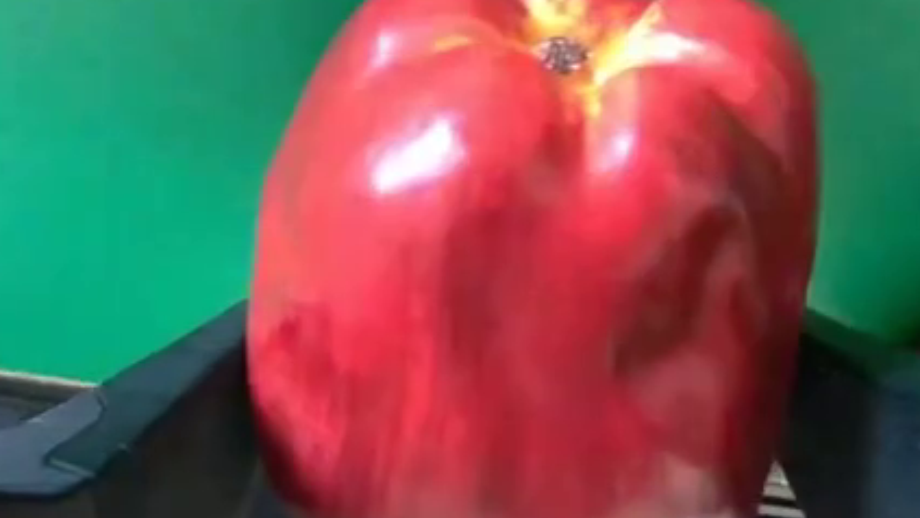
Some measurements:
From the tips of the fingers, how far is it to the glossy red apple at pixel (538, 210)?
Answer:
0.049 m.
